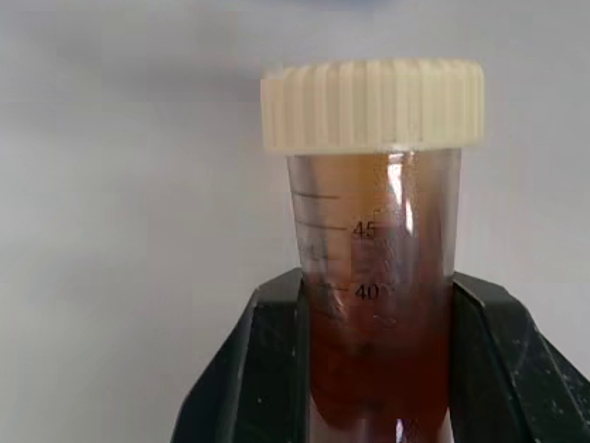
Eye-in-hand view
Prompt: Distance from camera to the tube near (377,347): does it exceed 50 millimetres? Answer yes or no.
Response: Yes

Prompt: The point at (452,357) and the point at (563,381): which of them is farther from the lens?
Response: The point at (452,357)

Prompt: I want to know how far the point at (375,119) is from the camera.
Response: 74 millimetres

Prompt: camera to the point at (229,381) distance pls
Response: 67 millimetres

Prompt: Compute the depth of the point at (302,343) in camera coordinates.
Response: 74 millimetres

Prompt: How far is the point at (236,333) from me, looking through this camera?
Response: 76 millimetres

